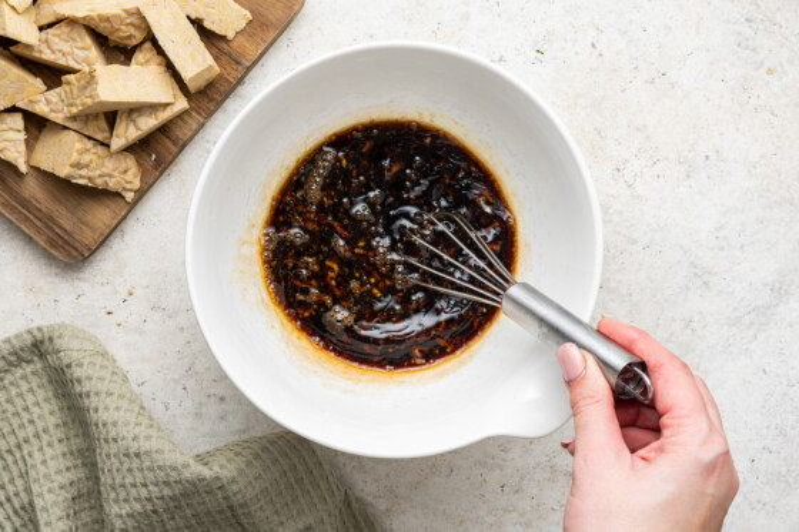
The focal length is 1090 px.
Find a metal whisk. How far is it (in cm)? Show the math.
Location: (531, 307)
Endpoints: (408, 233), (651, 390)
Span in the image = √((651 − 408)² + (390 − 233)²) = 289 px
Actual span ≈ 13.5 cm
Distance = focal length × actual span / span in the image = 1090 × 13.5 / 289 = 50.9 cm
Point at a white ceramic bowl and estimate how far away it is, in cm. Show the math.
Location: (445, 388)
Endpoints: (380, 454), (408, 43)
Span in the image = √((408 − 380)² + (454 − 43)²) = 412 px
Actual span ≈ 21.0 cm
Distance = focal length × actual span / span in the image = 1090 × 21.0 / 412 = 55.6 cm
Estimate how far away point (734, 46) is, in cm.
59.6
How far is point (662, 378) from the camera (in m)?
0.498
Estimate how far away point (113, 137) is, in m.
0.577
